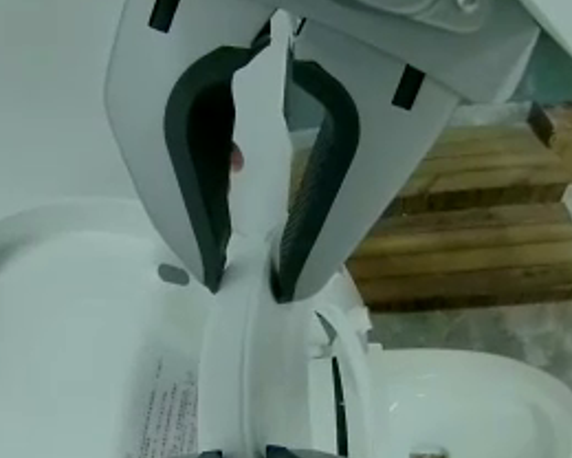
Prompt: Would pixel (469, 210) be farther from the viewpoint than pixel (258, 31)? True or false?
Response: True

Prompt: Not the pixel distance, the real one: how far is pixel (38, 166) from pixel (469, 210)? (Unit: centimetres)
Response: 123.7 cm

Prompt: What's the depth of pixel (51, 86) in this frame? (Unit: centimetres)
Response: 26.6 cm

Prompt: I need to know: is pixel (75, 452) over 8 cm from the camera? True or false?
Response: True

